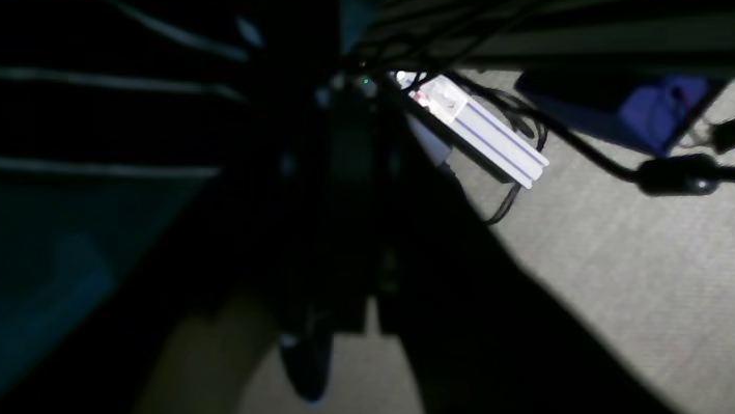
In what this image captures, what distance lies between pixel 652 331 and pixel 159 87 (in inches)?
42.59

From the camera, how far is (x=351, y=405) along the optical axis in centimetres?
109.4

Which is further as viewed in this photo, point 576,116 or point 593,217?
point 593,217

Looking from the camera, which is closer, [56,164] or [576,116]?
[56,164]

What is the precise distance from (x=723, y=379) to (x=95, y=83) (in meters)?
1.242

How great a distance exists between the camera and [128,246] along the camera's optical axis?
0.185 m

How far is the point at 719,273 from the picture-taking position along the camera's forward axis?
1.040 metres

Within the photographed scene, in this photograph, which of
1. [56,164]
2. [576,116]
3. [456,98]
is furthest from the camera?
[456,98]

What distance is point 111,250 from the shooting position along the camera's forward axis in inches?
7.26

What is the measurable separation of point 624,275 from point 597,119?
0.788 meters

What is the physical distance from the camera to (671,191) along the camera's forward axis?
10.29 inches

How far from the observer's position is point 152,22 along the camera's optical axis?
0.164 m

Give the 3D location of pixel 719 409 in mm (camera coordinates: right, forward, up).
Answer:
(666, 1108, -382)

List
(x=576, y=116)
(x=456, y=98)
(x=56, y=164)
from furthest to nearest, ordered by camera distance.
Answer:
(x=456, y=98) > (x=576, y=116) > (x=56, y=164)

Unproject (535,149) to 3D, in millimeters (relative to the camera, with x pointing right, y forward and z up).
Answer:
(275, 936, 95)

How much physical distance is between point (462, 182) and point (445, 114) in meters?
0.134

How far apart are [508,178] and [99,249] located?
0.843 meters

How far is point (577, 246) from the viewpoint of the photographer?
98.9 cm

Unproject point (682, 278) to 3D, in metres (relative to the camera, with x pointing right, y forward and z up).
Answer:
(0.559, 1.030, -0.126)

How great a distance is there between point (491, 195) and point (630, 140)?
2.230ft

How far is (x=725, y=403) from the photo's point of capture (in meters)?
1.106

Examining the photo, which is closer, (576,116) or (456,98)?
(576,116)

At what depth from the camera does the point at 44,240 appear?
18.0 cm
